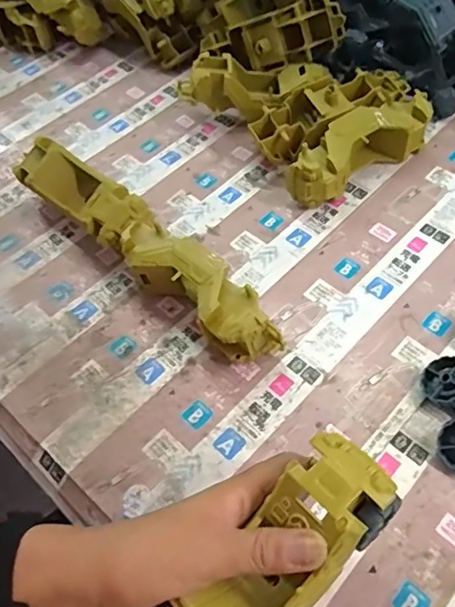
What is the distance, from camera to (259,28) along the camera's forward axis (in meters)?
0.60

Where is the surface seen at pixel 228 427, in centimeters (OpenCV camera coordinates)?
(0.1, 9.7, 40.9)

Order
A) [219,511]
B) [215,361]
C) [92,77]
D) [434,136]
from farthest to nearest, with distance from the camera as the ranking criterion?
[92,77]
[434,136]
[215,361]
[219,511]

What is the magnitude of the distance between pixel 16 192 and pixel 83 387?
0.27 m

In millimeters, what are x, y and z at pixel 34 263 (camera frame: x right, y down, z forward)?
(-192, -39, 545)

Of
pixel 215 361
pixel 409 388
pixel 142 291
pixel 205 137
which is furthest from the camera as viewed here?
pixel 205 137

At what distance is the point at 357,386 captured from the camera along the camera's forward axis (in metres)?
0.41

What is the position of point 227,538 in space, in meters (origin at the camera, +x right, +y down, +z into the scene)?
(0.000, 0.124, 0.275)

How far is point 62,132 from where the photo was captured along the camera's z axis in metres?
0.67

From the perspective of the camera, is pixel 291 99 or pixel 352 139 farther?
pixel 291 99

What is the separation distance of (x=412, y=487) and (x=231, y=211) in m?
0.32

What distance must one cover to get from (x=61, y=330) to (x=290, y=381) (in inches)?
8.50

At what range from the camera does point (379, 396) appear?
0.40 metres

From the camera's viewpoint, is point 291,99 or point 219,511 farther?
point 291,99

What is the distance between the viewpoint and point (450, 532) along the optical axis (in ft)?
1.13

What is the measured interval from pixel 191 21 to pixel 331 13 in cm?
20.6

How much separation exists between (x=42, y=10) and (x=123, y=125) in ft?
0.74

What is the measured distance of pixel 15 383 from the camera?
0.47m

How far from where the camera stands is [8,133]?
686 millimetres

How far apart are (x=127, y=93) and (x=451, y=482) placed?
1.961ft

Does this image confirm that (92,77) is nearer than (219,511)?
No

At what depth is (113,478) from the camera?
1.314 feet

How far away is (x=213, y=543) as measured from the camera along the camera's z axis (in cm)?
27.2
